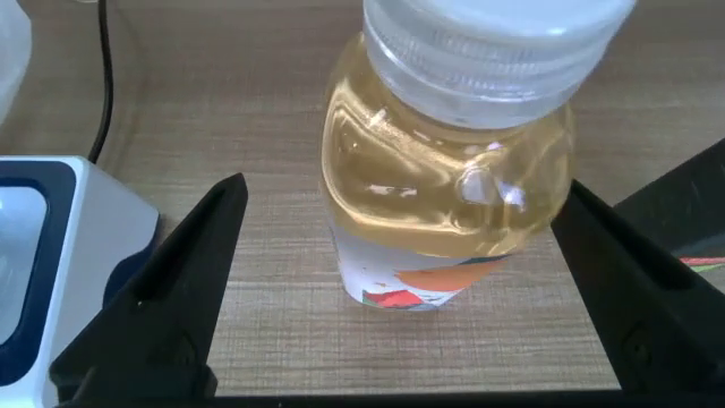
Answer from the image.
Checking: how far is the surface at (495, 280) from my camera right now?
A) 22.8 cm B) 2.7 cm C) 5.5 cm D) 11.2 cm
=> A
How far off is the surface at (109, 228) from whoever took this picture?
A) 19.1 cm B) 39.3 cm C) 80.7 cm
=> A
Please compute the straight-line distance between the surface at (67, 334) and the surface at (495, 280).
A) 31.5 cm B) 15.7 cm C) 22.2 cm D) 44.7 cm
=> C
